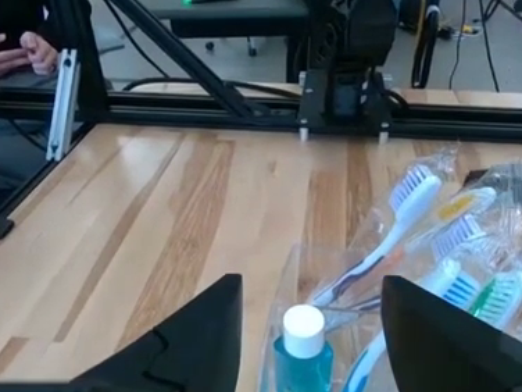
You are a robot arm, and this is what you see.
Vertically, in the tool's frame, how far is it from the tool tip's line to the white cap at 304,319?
Down: 83mm.
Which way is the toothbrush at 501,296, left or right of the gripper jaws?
Right.
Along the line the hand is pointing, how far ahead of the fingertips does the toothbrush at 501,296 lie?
Roughly 52mm.
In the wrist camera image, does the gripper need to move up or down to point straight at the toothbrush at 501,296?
Down.
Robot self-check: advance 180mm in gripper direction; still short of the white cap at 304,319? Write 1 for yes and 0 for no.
0
